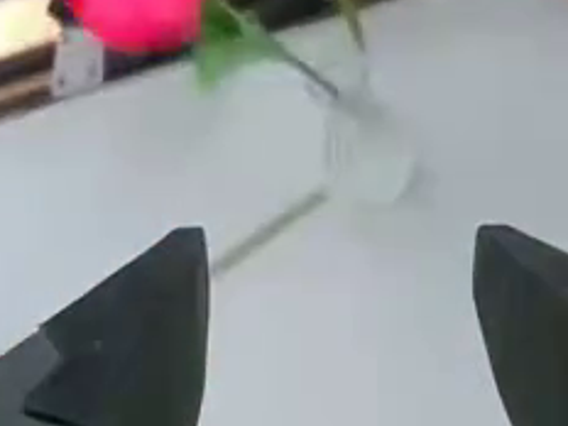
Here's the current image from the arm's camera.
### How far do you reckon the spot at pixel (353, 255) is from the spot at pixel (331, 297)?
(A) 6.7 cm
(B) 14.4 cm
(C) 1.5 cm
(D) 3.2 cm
D

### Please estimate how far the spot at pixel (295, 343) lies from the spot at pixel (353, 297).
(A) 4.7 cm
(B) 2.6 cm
A

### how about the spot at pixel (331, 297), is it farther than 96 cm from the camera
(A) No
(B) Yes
A

